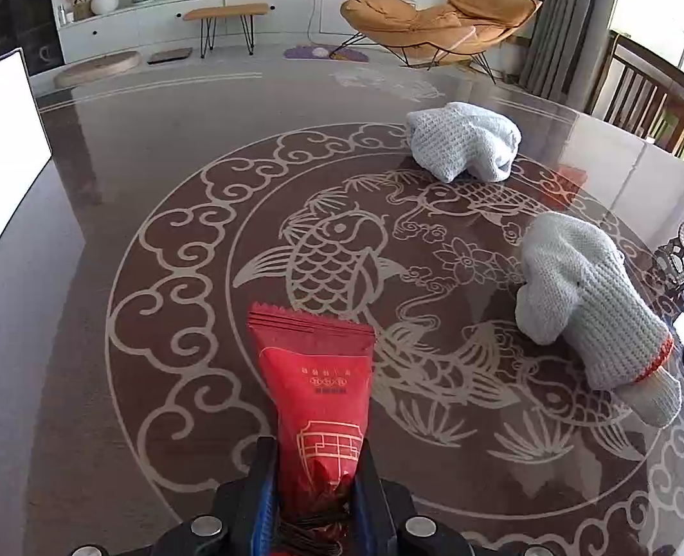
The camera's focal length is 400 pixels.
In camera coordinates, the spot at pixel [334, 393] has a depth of 10.5 cm.
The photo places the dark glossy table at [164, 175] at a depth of 22.3 cm.
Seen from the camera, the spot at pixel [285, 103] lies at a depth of 31.0 cm.
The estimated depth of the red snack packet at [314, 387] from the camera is 10.5 cm.
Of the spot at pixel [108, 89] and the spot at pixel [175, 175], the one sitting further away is the spot at pixel [108, 89].
